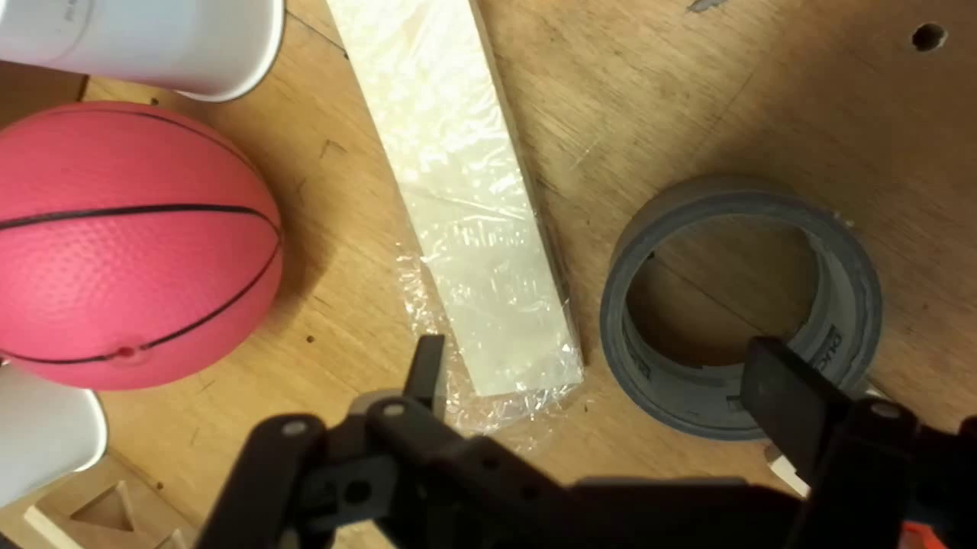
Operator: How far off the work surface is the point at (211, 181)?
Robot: Its height is 0.061m.
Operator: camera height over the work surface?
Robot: The camera is at 0.242m.
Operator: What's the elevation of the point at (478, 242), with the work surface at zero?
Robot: It's 0.018m up.
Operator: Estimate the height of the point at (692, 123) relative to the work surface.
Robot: It's 0.000m up.
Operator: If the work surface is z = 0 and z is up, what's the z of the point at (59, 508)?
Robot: It's 0.045m up.
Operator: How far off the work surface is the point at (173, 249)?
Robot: Its height is 0.083m.
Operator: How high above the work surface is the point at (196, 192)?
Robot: It's 0.069m up.
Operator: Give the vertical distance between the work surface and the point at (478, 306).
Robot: It's 0.018m up.
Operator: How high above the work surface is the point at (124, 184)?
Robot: It's 0.087m up.
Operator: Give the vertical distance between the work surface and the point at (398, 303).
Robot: Its height is 0.000m.
